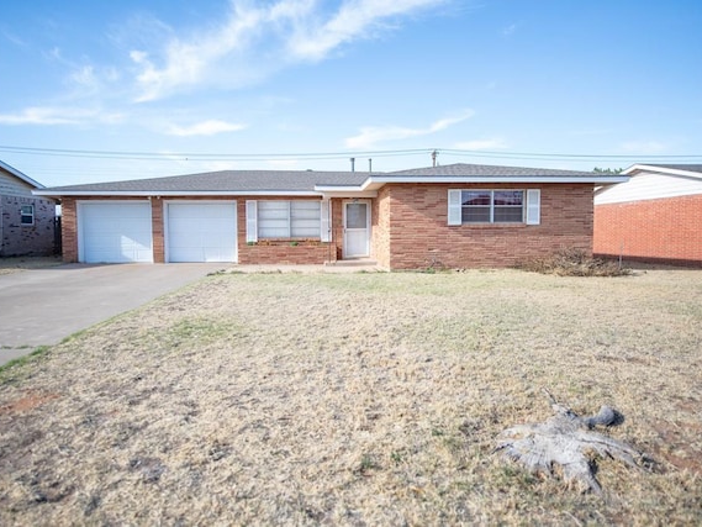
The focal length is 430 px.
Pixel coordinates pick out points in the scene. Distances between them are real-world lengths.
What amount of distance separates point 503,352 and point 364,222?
41.5 ft

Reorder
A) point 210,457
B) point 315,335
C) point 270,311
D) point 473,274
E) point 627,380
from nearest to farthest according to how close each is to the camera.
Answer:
point 210,457
point 627,380
point 315,335
point 270,311
point 473,274

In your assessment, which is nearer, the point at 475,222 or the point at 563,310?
the point at 563,310

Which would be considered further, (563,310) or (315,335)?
(563,310)

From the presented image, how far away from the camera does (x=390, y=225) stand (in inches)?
515

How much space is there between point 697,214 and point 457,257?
8709 mm

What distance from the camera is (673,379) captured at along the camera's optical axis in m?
3.91

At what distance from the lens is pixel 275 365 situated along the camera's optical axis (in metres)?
4.19

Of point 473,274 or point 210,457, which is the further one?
point 473,274

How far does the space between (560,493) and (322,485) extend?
126cm

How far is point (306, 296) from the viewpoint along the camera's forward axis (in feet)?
26.6

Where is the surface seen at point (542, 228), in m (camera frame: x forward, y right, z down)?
(13.54, 5.90, -1.07)

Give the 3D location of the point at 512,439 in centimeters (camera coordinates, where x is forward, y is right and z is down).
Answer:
(282, 104, 114)

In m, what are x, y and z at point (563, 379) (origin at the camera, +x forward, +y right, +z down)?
(3.87, 1.87, 1.02)

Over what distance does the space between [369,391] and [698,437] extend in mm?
2237

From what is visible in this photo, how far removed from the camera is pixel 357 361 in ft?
14.3

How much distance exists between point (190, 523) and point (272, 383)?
1768mm

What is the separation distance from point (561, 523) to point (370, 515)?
0.90 m

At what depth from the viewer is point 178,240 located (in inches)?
643

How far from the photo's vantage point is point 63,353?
4486mm

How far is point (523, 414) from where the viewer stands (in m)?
3.20

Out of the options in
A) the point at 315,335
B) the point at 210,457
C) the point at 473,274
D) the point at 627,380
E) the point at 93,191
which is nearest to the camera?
the point at 210,457

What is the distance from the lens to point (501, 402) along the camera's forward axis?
11.1 ft
